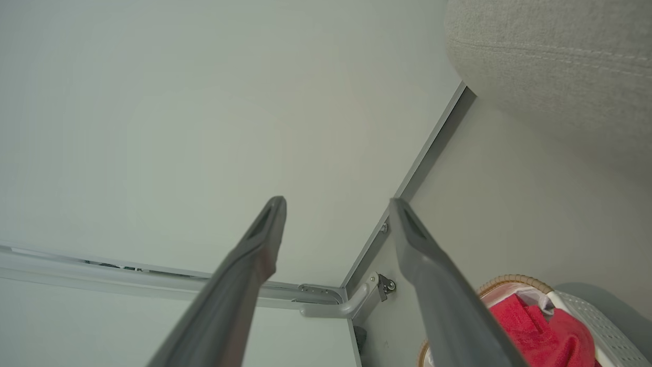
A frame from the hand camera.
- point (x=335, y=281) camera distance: 0.950 m
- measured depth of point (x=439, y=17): 0.536 m
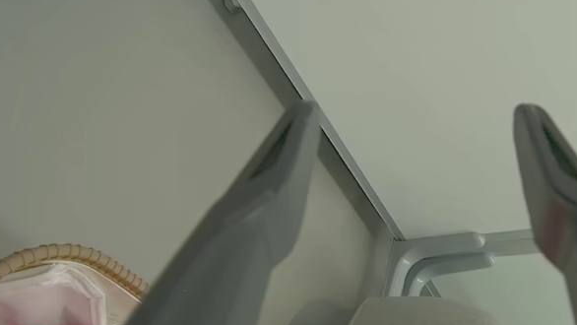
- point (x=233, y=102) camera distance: 0.738 m
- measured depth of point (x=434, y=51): 0.621 m
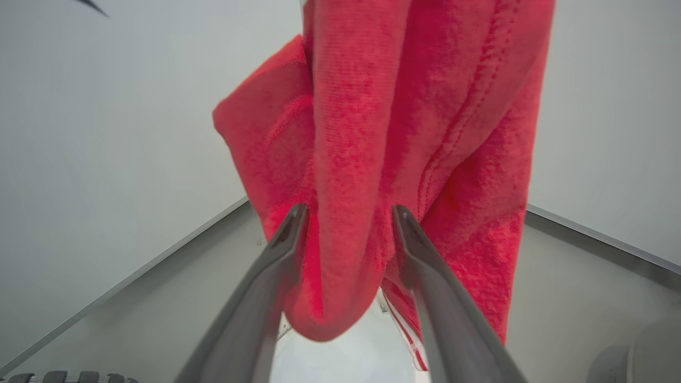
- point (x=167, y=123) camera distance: 0.450 m
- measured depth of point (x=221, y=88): 0.498 m
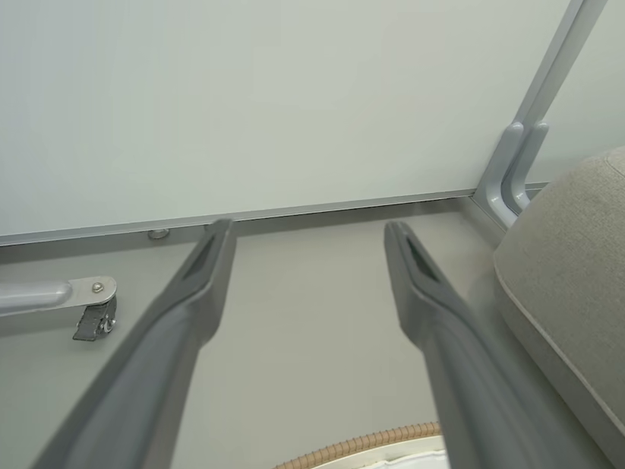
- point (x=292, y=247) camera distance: 0.706 m
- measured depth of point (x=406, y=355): 0.575 m
